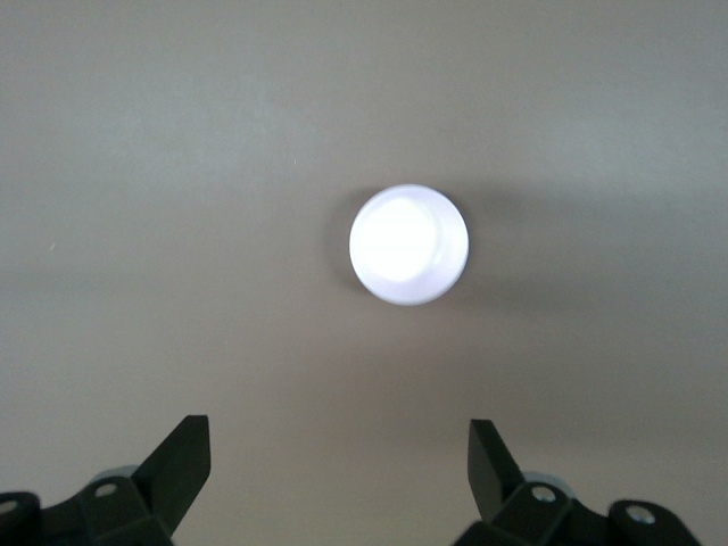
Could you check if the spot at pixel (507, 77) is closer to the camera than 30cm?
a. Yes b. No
b
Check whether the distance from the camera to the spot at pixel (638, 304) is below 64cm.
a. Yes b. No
a
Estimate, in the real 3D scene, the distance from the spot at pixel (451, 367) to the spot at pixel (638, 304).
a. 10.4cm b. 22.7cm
b
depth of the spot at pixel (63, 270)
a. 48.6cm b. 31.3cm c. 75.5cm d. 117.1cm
a
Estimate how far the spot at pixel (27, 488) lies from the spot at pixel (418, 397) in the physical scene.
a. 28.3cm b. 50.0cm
b
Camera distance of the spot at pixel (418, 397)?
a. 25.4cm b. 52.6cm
b
